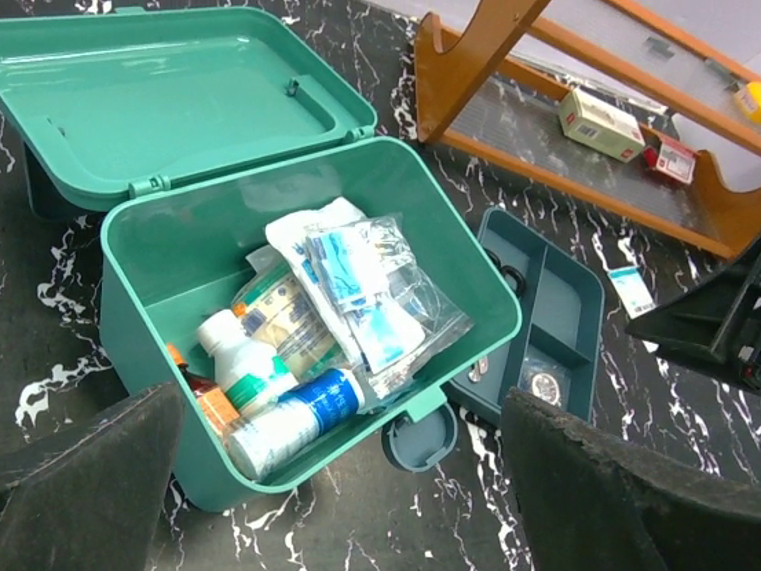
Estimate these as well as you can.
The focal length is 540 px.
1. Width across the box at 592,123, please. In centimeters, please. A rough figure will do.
6cm
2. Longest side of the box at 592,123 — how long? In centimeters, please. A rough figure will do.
12cm
